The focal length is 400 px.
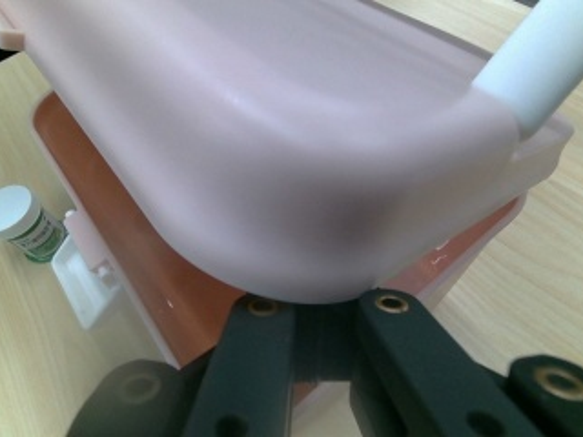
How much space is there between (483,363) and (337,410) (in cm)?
9.4

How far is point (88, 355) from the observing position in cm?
26.5

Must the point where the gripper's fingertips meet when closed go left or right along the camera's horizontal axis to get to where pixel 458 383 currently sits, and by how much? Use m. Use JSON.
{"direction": "right", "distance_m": 0.021}

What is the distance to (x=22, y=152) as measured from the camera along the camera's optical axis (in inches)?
14.79

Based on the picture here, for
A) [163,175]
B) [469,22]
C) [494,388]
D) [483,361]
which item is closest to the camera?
[494,388]

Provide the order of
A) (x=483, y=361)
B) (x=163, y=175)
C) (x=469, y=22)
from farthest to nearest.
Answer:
(x=469, y=22) > (x=483, y=361) > (x=163, y=175)

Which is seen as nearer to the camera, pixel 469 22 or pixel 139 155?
pixel 139 155

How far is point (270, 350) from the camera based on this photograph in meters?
0.06

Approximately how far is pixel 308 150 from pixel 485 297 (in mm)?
250

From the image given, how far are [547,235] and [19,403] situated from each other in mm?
380

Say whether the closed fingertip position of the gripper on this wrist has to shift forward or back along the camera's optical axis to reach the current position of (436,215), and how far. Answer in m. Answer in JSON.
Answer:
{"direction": "back", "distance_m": 0.026}

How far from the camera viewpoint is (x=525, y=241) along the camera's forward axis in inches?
11.26

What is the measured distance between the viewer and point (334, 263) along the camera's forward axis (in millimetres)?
73

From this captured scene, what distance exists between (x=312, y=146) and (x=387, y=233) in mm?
24

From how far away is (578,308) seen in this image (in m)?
0.26

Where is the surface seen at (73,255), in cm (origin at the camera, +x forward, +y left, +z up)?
(18.3, 10.4, -1.8)

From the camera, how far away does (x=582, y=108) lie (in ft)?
1.12

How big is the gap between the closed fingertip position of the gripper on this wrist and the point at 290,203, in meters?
0.05

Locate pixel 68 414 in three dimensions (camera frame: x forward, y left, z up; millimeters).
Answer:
(247, 145, -127)

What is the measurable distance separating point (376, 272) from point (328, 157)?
0.096ft

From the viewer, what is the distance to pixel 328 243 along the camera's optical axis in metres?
0.07

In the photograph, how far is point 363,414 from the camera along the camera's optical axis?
0.07 meters

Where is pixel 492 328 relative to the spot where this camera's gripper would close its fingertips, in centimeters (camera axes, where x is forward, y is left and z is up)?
(14.6, -12.6, -6.4)

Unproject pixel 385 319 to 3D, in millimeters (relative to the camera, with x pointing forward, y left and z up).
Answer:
(70, -16, -18)

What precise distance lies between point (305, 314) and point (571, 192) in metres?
0.30

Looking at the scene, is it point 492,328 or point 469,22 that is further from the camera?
point 469,22

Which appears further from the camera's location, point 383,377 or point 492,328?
point 492,328
